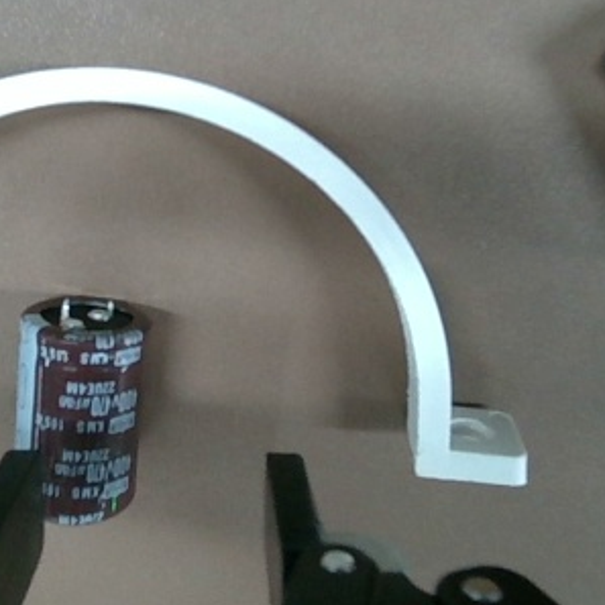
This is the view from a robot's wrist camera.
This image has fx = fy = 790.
Locate the white arch clamp and estimate the distance from the camera (m).
Answer: (x=94, y=88), 0.165 m
Figure out the length of the small upright electrolytic capacitor.
Answer: 0.052 m.
